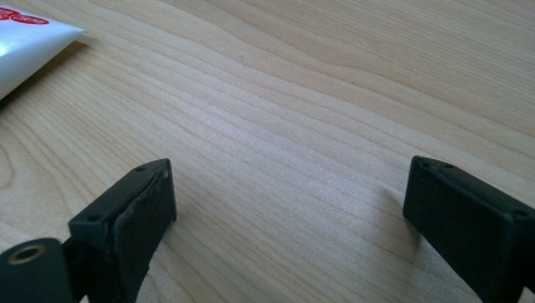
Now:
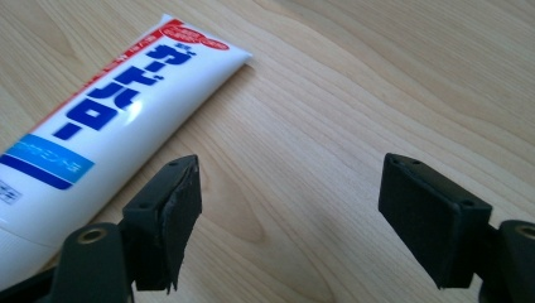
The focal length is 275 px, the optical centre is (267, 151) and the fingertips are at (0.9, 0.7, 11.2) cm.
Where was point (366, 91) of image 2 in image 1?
[222, 55]
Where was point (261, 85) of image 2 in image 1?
[100, 63]
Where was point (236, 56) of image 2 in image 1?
[59, 31]
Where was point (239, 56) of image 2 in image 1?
[63, 31]
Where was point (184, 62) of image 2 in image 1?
out of view
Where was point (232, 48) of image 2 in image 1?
[55, 23]
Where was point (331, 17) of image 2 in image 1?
out of view
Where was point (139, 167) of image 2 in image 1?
out of view
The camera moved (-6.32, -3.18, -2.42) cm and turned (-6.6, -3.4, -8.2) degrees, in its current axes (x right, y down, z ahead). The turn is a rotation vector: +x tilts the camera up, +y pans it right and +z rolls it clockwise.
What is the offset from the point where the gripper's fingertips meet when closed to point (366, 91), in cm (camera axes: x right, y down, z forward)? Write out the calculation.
Match in image 1: (222, 55)
Lens distortion: small
Corrected for the turn = (222, 55) rotated by (6.6, 3.4, 8.2) degrees = (254, 14)
Parallax in x = 254 - 366 = -112 px
Pixels from centre = 254 - 267 = -13 px
Depth = (focal length * move right - pixels from centre * move ahead) / parallax = (275 * (-6.32) - (-13) * (-2.42)) / (-112) = (-1738 - 31.46) / (-112) = -1769.46 / (-112) = 15.8 cm
Right of the camera = (x - centre x) * depth / focal length = (366 - 267) * 15.8 / 275 = 5.7 cm
Down from the camera = (y - centre y) * depth / focal length = (91 - 151) * 15.8 / 275 = -3.4 cm
From the fingertips = (right, down, depth) - fingertips = (5.7, -3.4, 15.8) - (0.9, 0.7, 11.2) = (4.8, -4.1, 4.6) cm
Between the fingers? no
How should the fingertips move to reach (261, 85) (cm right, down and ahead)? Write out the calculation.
Match in image 1: (100, 63)
Lens distortion: small
Corrected for the turn = (100, 63) rotated by (6.6, 3.4, 8.2) degrees = (131, 8)
Parallax in x = 131 - 261 = -130 px
Pixels from centre = 131 - 267 = -136 px
Depth = (focal length * move right - pixels from centre * move ahead) / parallax = (275 * (-6.32) - (-136) * (-2.42)) / (-130) = (-1738 - 329.12) / (-130) = -2067.12 / (-130) = 15.9 cm
Right of the camera = (x - centre x) * depth / focal length = (261 - 267) * 15.9 / 275 = -0.3 cm
Down from the camera = (y - centre y) * depth / focal length = (85 - 151) * 15.9 / 275 = -3.8 cm
From the fingertips = (right, down, depth) - fingertips = (-0.3, -3.8, 15.9) - (0.9, 0.7, 11.2) = (-1.2, -4.5, 4.7) cm
Between the fingers? no
